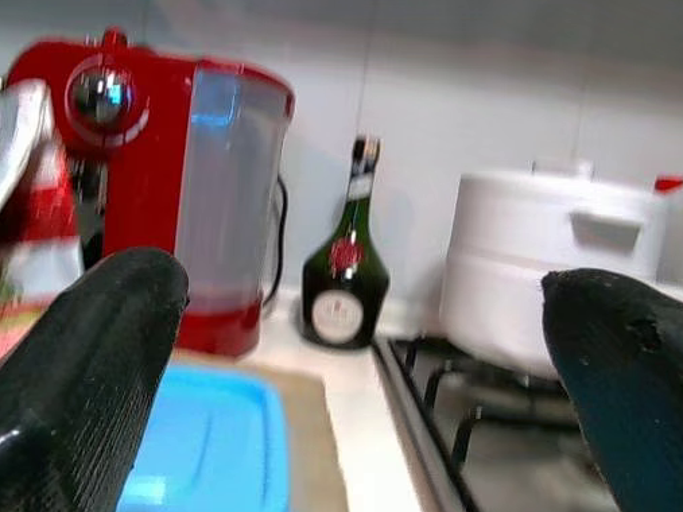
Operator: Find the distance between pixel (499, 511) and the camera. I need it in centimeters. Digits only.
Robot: 30.9
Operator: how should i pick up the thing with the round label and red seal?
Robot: grip it firmly around the narrow neck or the body and keep it upright, since it looks like glass and could break.
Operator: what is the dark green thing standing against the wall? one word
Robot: bottle
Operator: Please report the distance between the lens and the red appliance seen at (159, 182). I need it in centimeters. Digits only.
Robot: 46.0
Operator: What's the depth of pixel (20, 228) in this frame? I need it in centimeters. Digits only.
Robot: 17.1
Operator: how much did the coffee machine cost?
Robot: i can't tell what it cost just from a photo.
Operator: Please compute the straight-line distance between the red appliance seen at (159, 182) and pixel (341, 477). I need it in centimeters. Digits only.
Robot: 28.0
